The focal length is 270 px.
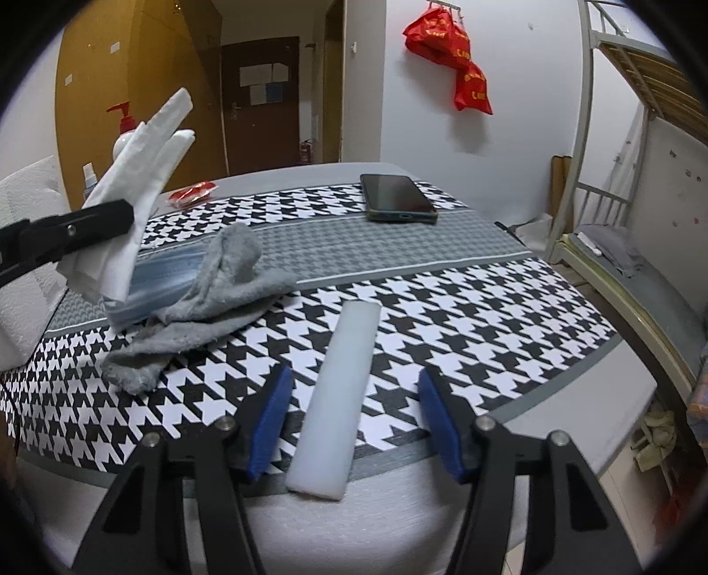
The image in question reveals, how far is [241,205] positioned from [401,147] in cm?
113.1

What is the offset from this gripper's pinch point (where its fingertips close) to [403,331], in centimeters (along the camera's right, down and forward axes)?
(2.7, -1.9, 2.5)

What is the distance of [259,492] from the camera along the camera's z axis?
8.2cm

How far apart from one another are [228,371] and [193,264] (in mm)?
87

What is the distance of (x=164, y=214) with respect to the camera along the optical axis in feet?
1.051

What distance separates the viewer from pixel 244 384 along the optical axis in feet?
0.402

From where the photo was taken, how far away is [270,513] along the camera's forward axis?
7.6 cm

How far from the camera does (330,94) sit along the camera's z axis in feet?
6.699

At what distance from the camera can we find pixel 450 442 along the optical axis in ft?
0.243

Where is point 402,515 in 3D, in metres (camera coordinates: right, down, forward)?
(0.018, 0.081, 0.078)

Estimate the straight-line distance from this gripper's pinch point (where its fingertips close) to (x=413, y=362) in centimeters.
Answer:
3.1

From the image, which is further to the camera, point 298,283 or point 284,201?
point 284,201

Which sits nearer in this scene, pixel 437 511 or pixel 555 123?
pixel 437 511

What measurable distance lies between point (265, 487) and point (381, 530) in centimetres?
4.8

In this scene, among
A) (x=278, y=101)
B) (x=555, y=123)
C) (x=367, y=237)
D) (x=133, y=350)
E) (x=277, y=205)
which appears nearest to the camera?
(x=133, y=350)

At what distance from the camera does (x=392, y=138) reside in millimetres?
1135

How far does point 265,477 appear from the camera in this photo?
8.8cm

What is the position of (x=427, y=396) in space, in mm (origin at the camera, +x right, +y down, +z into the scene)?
(30, 39, 104)

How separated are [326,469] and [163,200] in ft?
1.676

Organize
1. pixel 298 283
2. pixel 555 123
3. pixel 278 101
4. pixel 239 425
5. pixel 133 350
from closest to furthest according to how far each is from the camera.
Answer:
pixel 239 425 < pixel 133 350 < pixel 298 283 < pixel 555 123 < pixel 278 101

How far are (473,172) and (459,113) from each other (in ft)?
1.218

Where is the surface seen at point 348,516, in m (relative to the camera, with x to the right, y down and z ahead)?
(-0.002, 0.081, 0.078)

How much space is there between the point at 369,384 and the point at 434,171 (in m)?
1.441

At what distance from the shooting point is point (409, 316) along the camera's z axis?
16.4 centimetres

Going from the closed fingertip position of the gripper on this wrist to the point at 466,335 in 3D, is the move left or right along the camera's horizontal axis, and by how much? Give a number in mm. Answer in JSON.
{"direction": "right", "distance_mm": 65}

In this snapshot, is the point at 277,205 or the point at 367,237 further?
the point at 277,205

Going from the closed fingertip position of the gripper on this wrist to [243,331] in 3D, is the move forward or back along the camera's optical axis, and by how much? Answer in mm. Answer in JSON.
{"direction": "forward", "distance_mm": 22}
